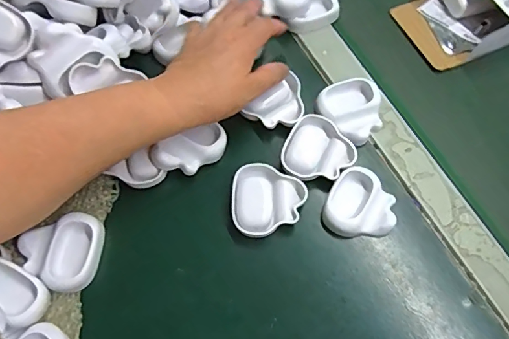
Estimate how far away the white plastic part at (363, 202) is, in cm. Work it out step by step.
Opposite edges: (321, 216), (396, 216)
Physical size ≈ 6.4 cm
Size in the image = 396 − 321 = 75 px
Focal length ≈ 430 px
Depth = focal length × physical size ÷ size in the image = 430 × 6.4 ÷ 75 = 36.7 cm
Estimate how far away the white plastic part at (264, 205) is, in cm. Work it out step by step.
Opposite edges: (231, 198), (307, 198)
Physical size ≈ 6.5 cm
Size in the image = 307 − 231 = 76 px
Depth = focal length × physical size ÷ size in the image = 430 × 6.5 ÷ 76 = 36.8 cm
